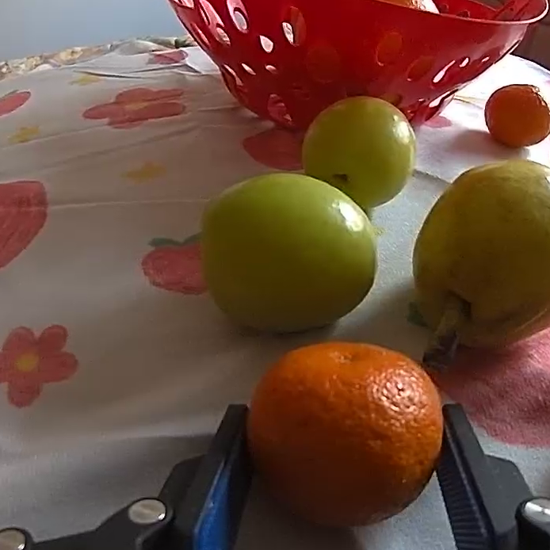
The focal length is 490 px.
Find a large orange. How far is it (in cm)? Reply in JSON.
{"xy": [342, 419], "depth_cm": 9.1}
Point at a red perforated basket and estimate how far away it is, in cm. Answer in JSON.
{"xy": [294, 47], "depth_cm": 19.2}
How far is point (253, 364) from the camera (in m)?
0.15
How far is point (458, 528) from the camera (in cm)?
8.9
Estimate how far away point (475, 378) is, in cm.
15.2
